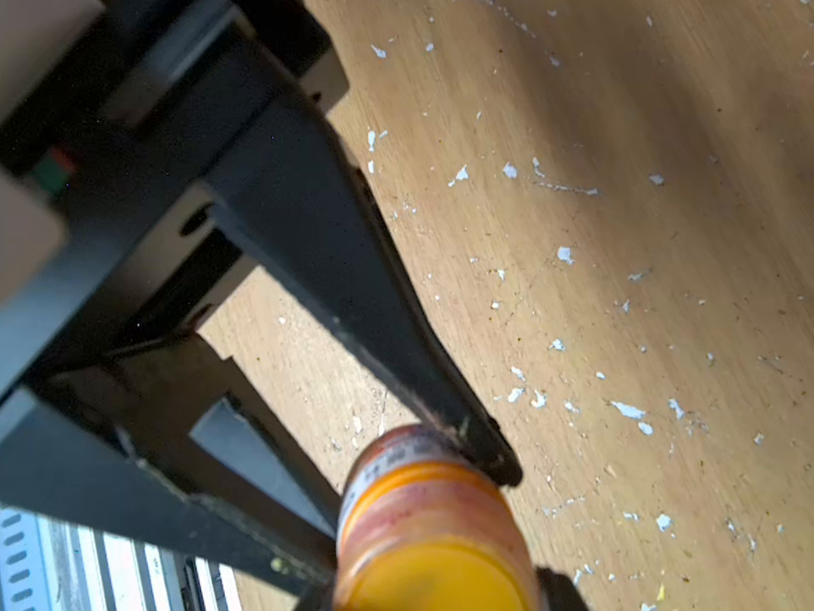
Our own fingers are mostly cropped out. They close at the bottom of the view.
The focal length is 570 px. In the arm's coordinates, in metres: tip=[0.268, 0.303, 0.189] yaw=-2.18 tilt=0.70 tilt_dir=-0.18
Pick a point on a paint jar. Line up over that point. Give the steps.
Paint jar: pixel (438, 610)
Going straight down, the gripper lands at: (421, 610)
Gap right in the picture ≈ 0.008 m
Gap up in the picture ≈ 0.006 m
Picture right, in the arm's axes = (cos(yaw), sin(yaw)) = (cos(-2.18), sin(-2.18)) = (-0.572, -0.820)
Picture up, in the arm's axes = (-sin(yaw), cos(yaw)) = (0.820, -0.572)
Move = gap right * picture right + gap up * picture up = 0.008 * (-0.572, -0.820) + 0.006 * (0.820, -0.572) = (0.000, -0.010) m
Goal = tip + move = (0.268, 0.303) + (0.000, -0.010) = (0.268, 0.293) m
Length of the move = sqrt(0.000^2 + (-0.010)^2) = 0.010 m
Lined up to begin with (within 0.02 m)? 0.010 < 0.02, so yes
